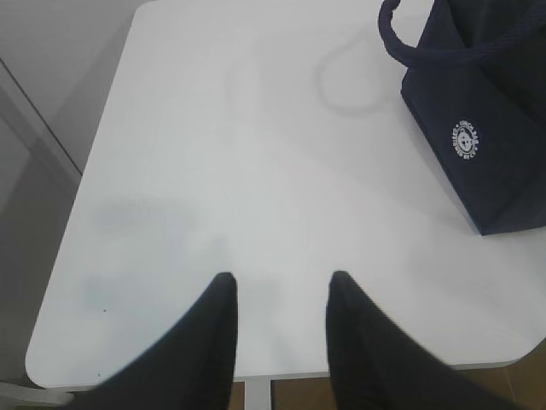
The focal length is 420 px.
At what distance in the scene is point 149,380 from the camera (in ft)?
0.227

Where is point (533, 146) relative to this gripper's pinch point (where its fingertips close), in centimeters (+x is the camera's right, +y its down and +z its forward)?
(17.7, -6.6, 17.3)

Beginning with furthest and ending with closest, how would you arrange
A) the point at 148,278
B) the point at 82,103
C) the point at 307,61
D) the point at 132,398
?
the point at 82,103, the point at 307,61, the point at 148,278, the point at 132,398

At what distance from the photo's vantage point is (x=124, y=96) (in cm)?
54.9

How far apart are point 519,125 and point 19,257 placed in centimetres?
80.2

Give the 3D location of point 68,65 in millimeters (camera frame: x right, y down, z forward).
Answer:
(-352, -217, 729)

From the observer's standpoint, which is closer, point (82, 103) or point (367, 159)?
point (367, 159)

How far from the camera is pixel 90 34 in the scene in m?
0.695

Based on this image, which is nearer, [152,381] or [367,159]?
[152,381]

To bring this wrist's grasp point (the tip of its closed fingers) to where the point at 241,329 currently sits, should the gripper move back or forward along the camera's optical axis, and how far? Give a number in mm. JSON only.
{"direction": "forward", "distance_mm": 233}

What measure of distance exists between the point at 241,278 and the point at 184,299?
52 mm

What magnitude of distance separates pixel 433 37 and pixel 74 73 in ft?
2.019

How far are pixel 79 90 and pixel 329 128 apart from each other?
1.712 feet

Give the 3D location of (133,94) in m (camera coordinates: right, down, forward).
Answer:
(-0.182, -0.126, 0.550)

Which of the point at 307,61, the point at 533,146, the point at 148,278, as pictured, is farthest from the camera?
the point at 307,61

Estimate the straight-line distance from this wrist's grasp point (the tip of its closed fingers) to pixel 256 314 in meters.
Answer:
0.250

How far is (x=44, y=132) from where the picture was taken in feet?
2.726

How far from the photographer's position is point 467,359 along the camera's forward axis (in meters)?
0.325

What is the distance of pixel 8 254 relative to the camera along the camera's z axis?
73.4 cm

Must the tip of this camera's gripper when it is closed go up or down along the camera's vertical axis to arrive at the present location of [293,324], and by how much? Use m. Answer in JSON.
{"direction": "down", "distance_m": 0.076}

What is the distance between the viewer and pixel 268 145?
47.8 cm

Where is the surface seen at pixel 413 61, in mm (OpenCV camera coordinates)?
(108, -100, 325)

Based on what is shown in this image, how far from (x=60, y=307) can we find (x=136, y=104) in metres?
0.267

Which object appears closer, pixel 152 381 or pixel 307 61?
pixel 152 381

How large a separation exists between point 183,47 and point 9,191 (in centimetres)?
40.8

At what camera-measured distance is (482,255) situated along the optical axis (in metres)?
0.377

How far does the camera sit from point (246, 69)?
565 millimetres
